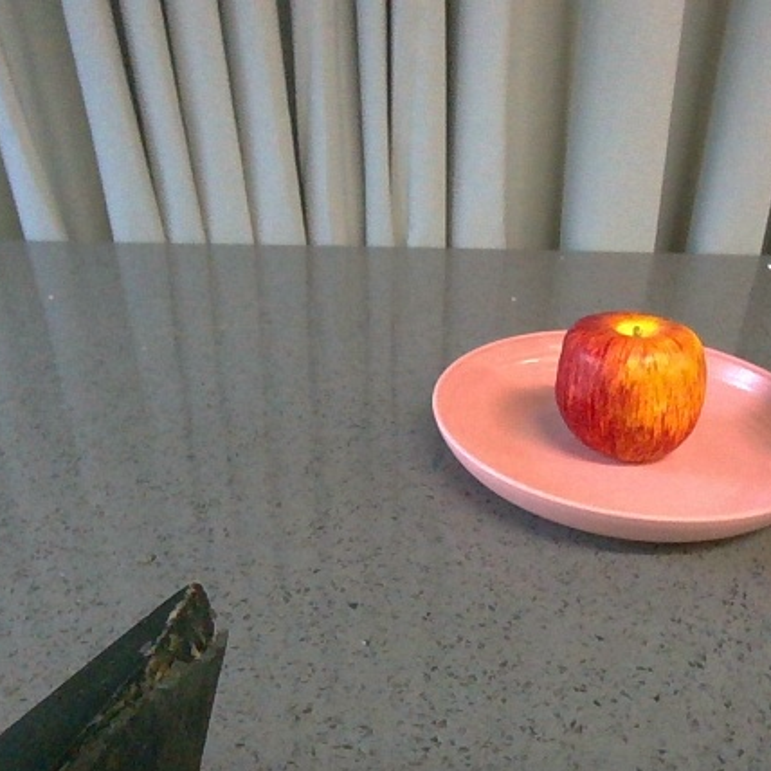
I'd like to know the width of the apple at pixel (631, 368). Tell me briefly.
Answer: Probably around 6.8 cm.
